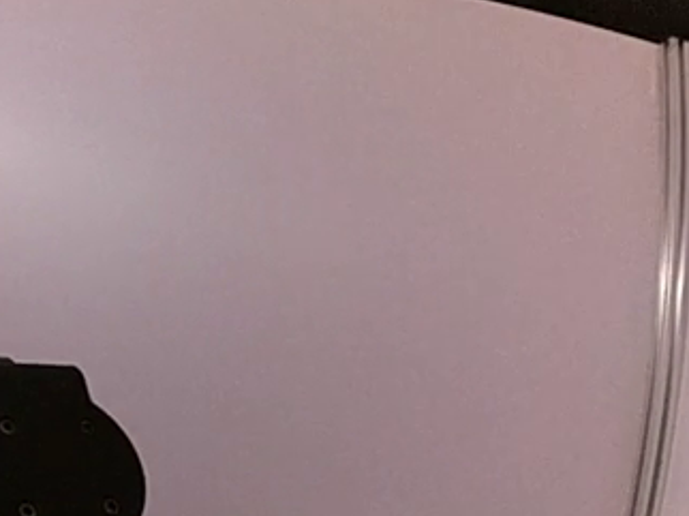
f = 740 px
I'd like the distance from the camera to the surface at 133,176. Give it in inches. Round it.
That's 28 inches.

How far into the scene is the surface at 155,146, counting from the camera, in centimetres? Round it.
Looks like 71 centimetres.

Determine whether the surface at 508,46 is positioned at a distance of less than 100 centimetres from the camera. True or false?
True

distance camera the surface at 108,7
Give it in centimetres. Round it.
Roughly 71 centimetres.

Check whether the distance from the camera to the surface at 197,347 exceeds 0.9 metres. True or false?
False

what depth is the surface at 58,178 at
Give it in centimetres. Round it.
Looks like 69 centimetres.

